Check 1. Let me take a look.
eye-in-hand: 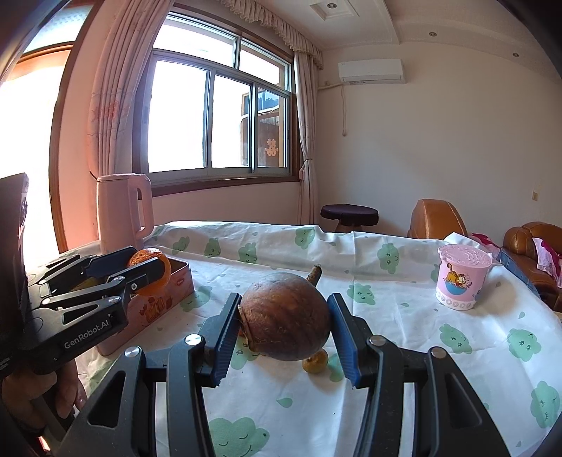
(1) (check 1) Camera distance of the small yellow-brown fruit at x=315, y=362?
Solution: ~177 mm.
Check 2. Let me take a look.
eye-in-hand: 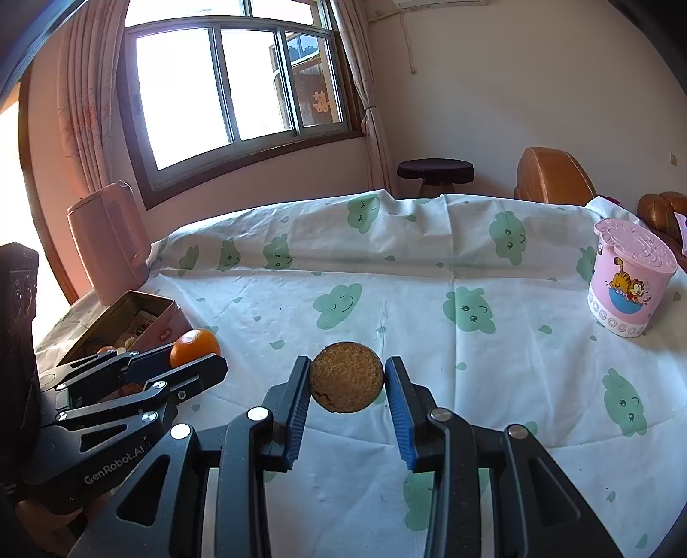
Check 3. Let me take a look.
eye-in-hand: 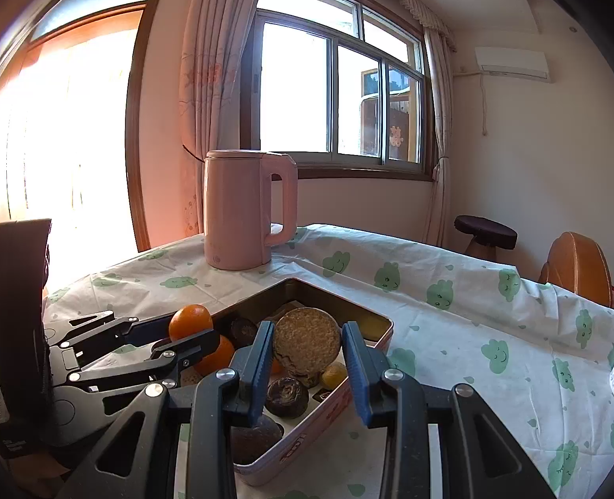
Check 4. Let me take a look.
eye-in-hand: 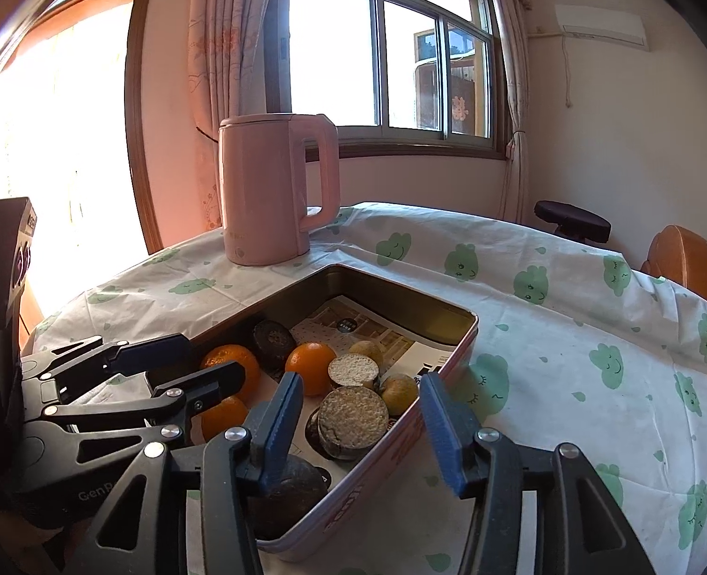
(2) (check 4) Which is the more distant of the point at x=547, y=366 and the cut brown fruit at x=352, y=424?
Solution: The point at x=547, y=366.
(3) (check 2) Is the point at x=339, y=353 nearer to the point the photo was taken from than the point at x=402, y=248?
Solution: Yes.
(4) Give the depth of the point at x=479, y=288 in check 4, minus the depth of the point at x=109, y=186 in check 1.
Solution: -78 mm.
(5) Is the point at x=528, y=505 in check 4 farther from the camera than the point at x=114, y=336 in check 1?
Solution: No.
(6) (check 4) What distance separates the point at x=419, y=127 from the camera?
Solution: ~1484 mm.
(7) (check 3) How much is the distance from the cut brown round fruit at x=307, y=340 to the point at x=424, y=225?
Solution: ~2359 mm.
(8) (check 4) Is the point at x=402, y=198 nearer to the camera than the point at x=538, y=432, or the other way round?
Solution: The point at x=538, y=432.
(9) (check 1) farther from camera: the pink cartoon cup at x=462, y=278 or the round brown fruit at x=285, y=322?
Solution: The pink cartoon cup.
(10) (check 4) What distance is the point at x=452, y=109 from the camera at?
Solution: ~1522 mm.
